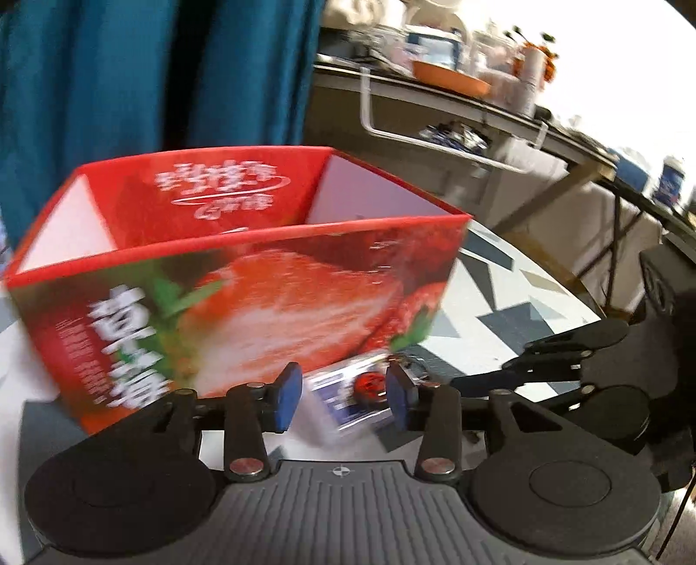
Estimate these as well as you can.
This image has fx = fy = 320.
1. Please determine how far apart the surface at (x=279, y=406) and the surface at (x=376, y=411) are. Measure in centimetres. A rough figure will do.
11 cm.
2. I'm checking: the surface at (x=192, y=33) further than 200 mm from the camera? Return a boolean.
True
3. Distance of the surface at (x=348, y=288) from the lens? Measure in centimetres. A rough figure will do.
20 cm.
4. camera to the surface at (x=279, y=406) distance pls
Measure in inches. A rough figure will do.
4 in.
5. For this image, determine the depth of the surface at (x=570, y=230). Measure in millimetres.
1167 mm.
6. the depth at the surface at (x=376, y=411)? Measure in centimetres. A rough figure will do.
20 cm.
